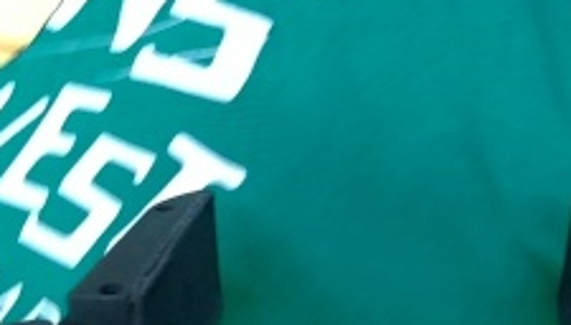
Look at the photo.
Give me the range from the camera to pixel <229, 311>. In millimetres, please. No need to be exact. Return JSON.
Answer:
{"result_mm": 105}
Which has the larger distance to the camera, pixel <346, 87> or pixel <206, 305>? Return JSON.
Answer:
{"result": "pixel <346, 87>"}
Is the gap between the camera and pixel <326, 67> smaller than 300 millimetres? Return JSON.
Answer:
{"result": true}
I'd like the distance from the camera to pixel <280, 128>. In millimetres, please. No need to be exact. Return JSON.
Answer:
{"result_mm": 123}
